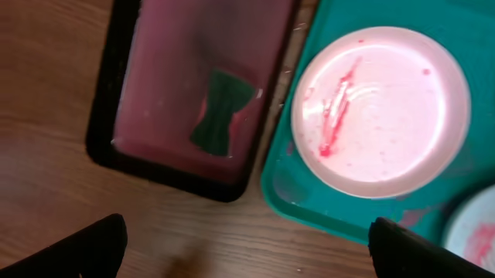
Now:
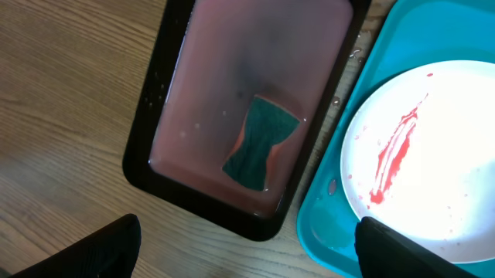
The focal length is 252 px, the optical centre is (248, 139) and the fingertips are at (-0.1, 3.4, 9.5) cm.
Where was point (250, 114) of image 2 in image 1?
[211, 86]
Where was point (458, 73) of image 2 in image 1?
[382, 39]
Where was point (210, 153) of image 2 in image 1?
[175, 128]
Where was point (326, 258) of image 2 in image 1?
[290, 212]
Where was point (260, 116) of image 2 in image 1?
[220, 87]
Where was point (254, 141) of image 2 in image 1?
[217, 110]
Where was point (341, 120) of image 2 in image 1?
[292, 85]
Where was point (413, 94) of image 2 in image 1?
[348, 58]
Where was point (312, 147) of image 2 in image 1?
[268, 113]
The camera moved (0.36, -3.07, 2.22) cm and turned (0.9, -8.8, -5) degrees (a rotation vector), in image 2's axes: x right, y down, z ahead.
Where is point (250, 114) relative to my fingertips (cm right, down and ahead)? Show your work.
In image 1: (211, 86)
Lens distortion: small
Without the rotation = (211, 86) rotated by (-0.9, 8.8, 5) degrees = (254, 89)
Shift in y = 89 − 114 = -25 px
Pixels from centre = 89 − 139 = -50 px
Depth = (focal length × move down − pixels from centre × move ahead) ÷ shift = (252 × (-3.07) − (-50) × 2.22) ÷ (-25) = (-773.64 − (-111)) ÷ (-25) = -662.64 ÷ (-25) = 26.5 cm
Right of the camera = (x − centre x) × depth ÷ focal length = (250 − 248) × 26.5 ÷ 252 = 0.2 cm
Down from the camera = (y − centre y) × depth ÷ focal length = (114 − 139) × 26.5 ÷ 252 = -2.6 cm
Offset = (right, down, depth) − fingertips = (0.2, -2.6, 26.5) − (-0.1, 3.4, 9.5) = (0.3, -6.0, 17.0) cm
Would closing now pinch that exact spot? no
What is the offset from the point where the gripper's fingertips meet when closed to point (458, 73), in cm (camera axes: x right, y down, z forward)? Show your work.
In image 1: (382, 39)
Lens distortion: small
Without the rotation = (382, 39) rotated by (-0.9, 8.8, 5) degrees = (445, 48)
Shift in y = 48 − 73 = -25 px
Pixels from centre = 48 − 139 = -91 px
Depth = (focal length × move down − pixels from centre × move ahead) ÷ shift = (252 × (-3.07) − (-91) × 2.22) ÷ (-25) = (-773.64 − (-202.02)) ÷ (-25) = -571.62 ÷ (-25) = 22.9 cm
Right of the camera ≈ 19.3 cm
Down from the camera ≈ -6.1 cm
Offset = (right, down, depth) − fingertips = (19.3, -6.1, 22.9) − (-0.1, 3.4, 9.5) = (19.4, -9.5, 13.4) cm
Would closing now pinch that exact spot? no
